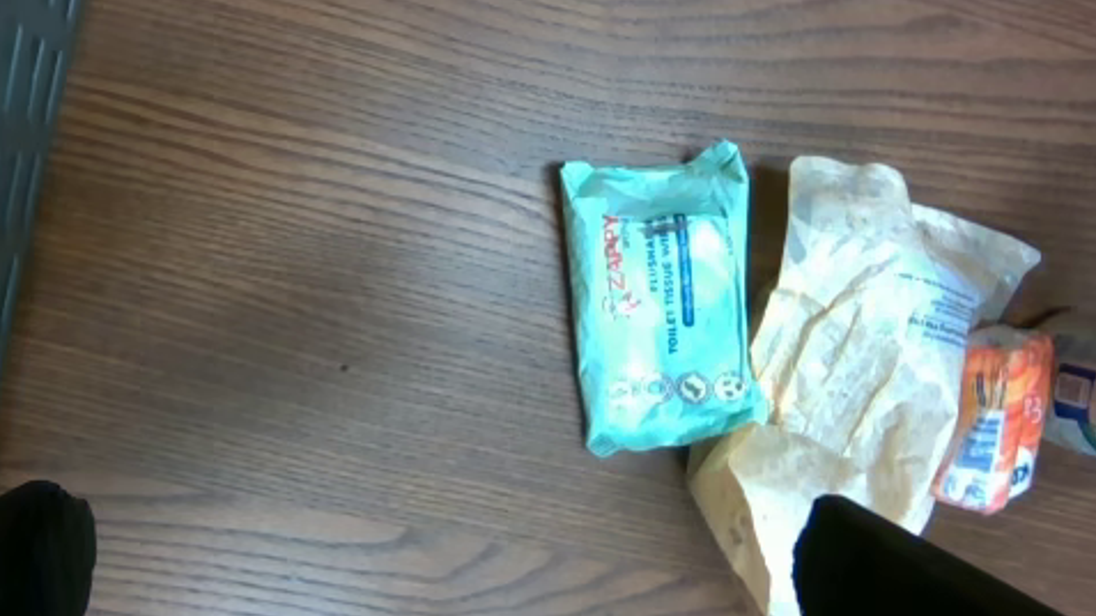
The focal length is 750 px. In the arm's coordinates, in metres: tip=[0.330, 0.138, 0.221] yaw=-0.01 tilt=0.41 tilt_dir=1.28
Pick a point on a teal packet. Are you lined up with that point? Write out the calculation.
Teal packet: at (655, 217)
Where the gripper would land: (373, 307)
Offset right in the image ≈ 0.115 m
Offset up in the image ≈ 0.040 m
Image right, in the arm's axes = (cos(yaw), sin(yaw)) = (cos(-0.01), sin(-0.01)) = (1.000, -0.010)
Image up, in the arm's axes = (-sin(yaw), cos(yaw)) = (0.010, 1.000)
Move = offset right × image right + offset up × image up = 0.115 × (1.000, -0.010) + 0.040 × (0.010, 1.000) = (0.115, 0.039) m
Target = tip + move = (0.330, 0.138) + (0.115, 0.039) = (0.445, 0.177) m
Distance to move = √(0.115² + 0.039²) = 0.121 m
Lined up (within 0.02 m)? 0.121 ≥ 0.02, so no
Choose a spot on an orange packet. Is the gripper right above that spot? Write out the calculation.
Orange packet: at (989, 467)
Where the gripper would land: (373, 307)
Offset right in the image ≈ 0.256 m
Offset up in the image ≈ -0.062 m
Image right, in the arm's axes = (cos(yaw), sin(yaw)) = (cos(-0.01), sin(-0.01)) = (1.000, -0.010)
Image up, in the arm's axes = (-sin(yaw), cos(yaw)) = (0.010, 1.000)
Move = offset right × image right + offset up × image up = 0.256 × (1.000, -0.010) + (-0.062) × (0.010, 1.000) = (0.255, -0.065) m
Target = tip + move = (0.330, 0.138) + (0.255, -0.065) = (0.585, 0.073) m
Distance to move = √(0.255² + (-0.065)²) = 0.263 m
Lined up (within 0.02 m)? 0.263 ≥ 0.02, so no
